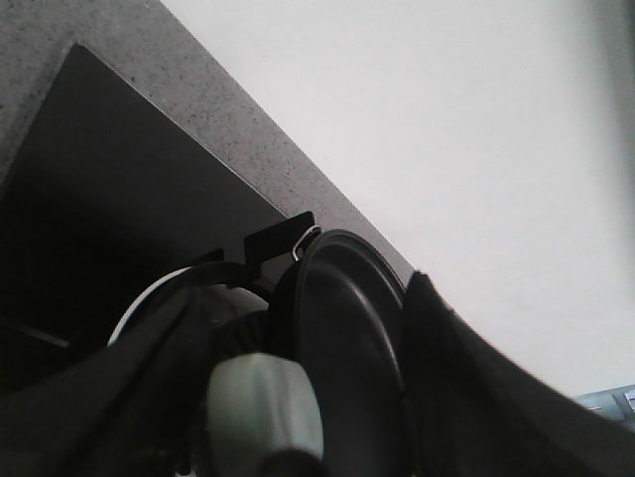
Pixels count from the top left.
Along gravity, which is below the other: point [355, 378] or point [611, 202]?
point [355, 378]
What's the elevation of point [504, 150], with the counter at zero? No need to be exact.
16 centimetres
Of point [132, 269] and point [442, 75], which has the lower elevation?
point [132, 269]
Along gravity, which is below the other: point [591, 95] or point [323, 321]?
point [323, 321]
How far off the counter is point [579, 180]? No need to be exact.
21 centimetres
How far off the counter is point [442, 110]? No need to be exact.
13 centimetres
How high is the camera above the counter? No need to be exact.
19 centimetres
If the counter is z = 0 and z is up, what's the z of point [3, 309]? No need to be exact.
0 centimetres
